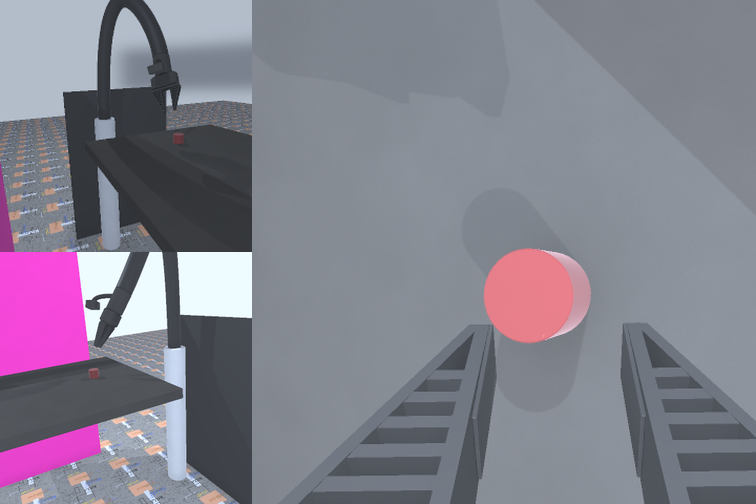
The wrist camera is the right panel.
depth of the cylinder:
19.2cm.
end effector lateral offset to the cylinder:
Left: 0.7cm.
